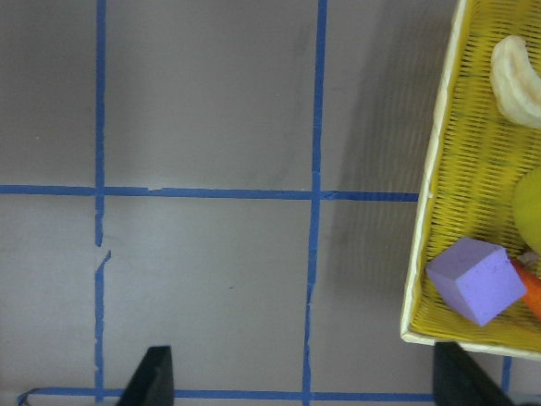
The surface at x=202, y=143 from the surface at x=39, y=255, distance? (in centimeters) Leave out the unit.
22.7
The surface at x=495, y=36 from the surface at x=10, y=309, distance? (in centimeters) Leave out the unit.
63.0
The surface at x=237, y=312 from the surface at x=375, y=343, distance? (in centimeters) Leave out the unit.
16.6
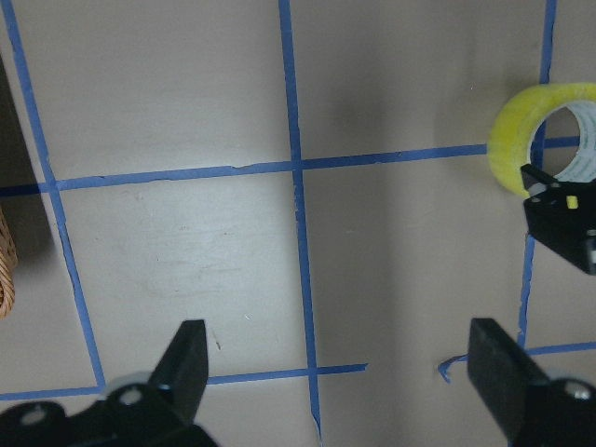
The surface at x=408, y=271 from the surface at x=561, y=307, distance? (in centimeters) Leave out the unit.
17.4
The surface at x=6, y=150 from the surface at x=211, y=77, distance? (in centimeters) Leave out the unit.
20.8
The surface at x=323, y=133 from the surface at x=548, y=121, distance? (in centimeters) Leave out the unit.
22.1
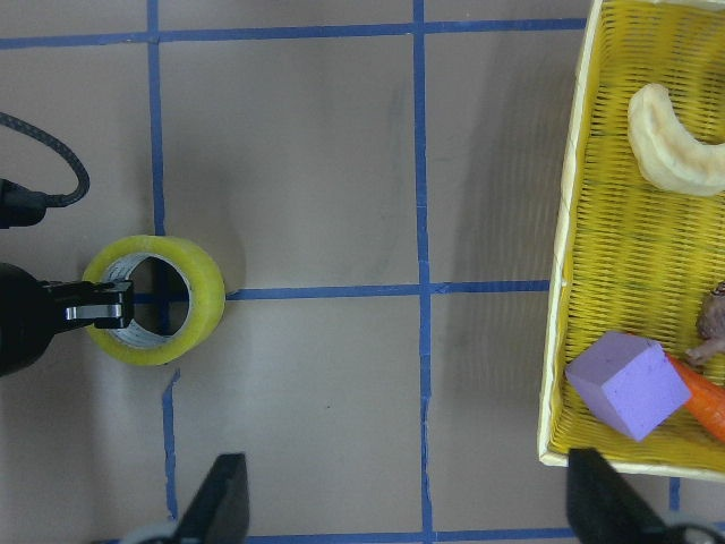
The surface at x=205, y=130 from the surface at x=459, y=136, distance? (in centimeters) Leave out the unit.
23.3
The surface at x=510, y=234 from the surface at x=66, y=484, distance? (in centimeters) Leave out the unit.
48.7
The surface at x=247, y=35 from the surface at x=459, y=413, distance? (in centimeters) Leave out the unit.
40.1
